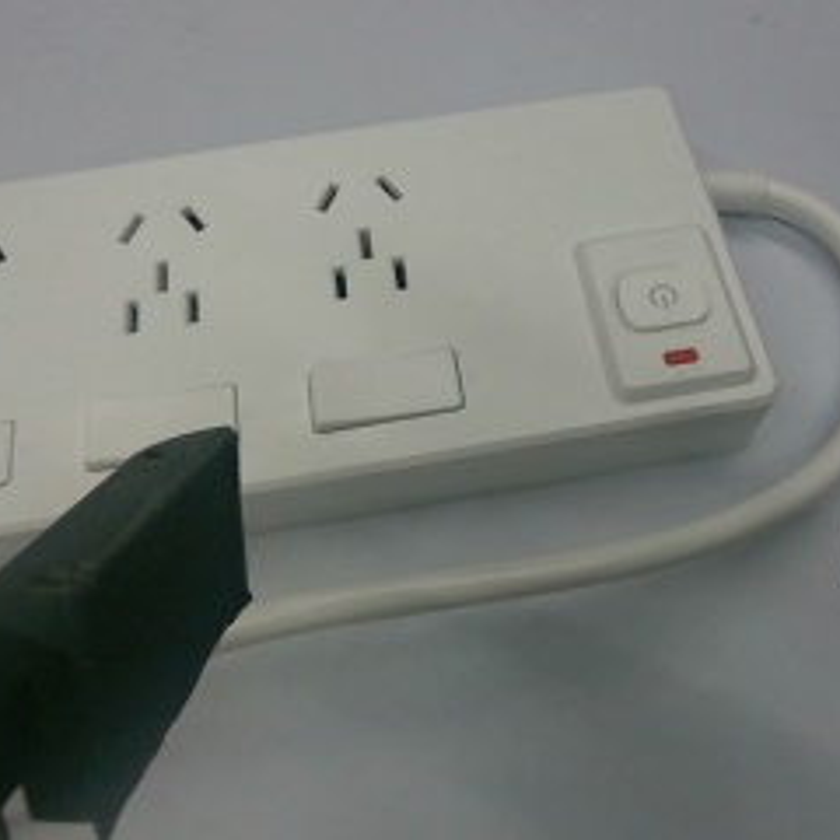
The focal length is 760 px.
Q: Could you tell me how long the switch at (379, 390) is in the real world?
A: 1.1 inches
